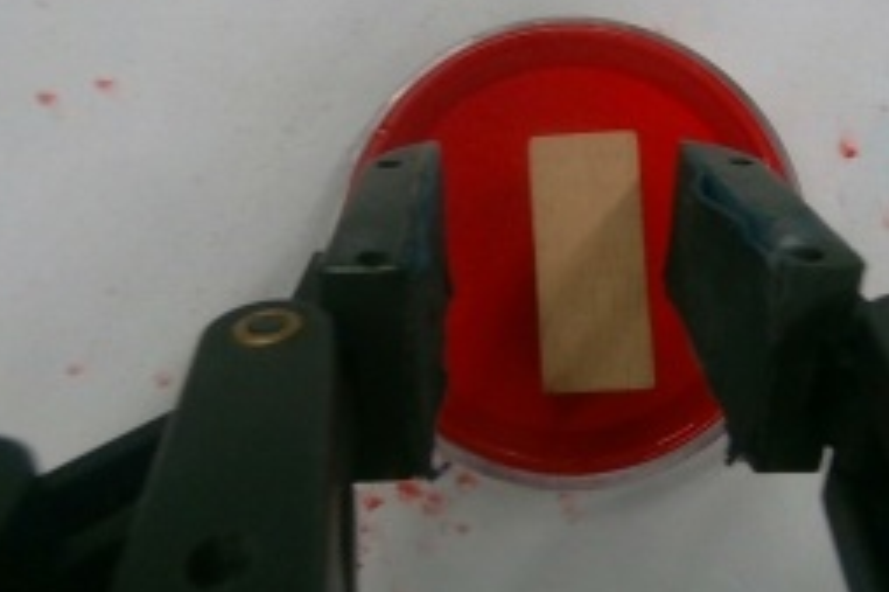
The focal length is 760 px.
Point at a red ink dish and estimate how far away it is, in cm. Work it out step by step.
Position in the image: (572, 75)
Edge pixels: (531, 25), (663, 465)
Apparent size = sqrt((663 - 531)^2 + (465 - 25)^2) = 459 px
Actual size ≈ 7.7 cm
Distance from the camera = focal length * actual size / apparent size = 760 * 7.7 / 459 = 12.7 cm
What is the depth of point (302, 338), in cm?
7.4
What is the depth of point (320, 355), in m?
0.07
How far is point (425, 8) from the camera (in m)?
0.15
